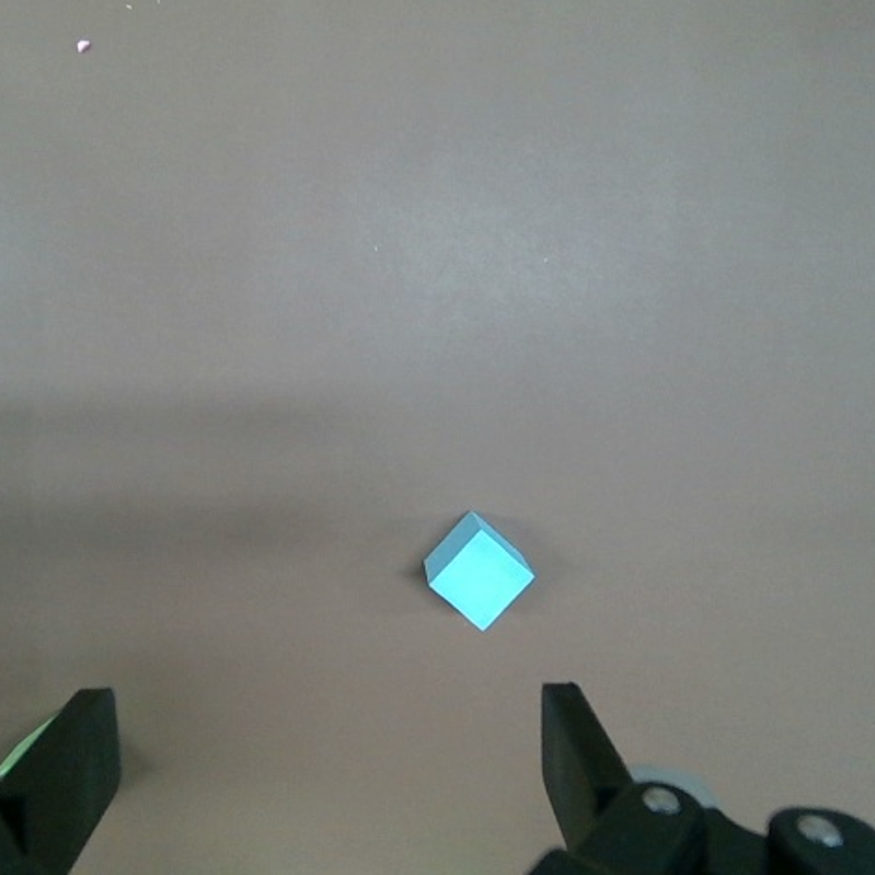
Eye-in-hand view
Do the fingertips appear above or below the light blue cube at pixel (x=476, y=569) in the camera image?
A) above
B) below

B) below

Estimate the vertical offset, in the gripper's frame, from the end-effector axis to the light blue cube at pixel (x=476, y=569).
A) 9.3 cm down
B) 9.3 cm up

A) 9.3 cm down

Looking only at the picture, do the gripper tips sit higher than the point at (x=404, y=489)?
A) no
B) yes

A) no

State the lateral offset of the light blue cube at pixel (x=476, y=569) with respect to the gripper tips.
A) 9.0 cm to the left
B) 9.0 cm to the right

B) 9.0 cm to the right

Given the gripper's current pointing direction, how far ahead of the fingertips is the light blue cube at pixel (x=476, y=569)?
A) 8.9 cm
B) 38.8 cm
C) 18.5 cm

B) 38.8 cm

